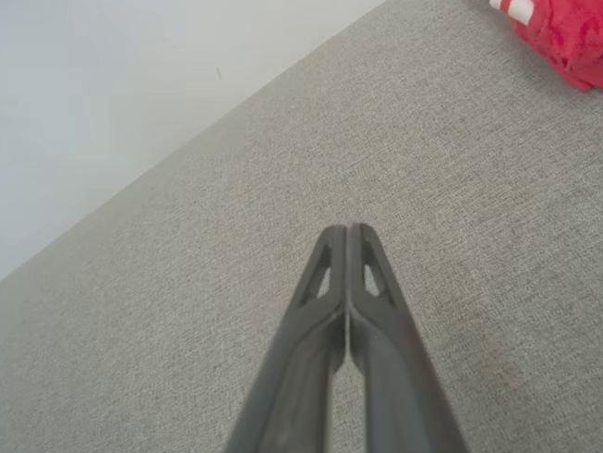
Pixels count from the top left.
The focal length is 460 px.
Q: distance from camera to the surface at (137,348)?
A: 27.4 cm
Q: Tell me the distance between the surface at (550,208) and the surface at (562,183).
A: 1.2 cm
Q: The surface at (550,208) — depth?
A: 16.6 cm
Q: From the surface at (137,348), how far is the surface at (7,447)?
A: 11.0 cm
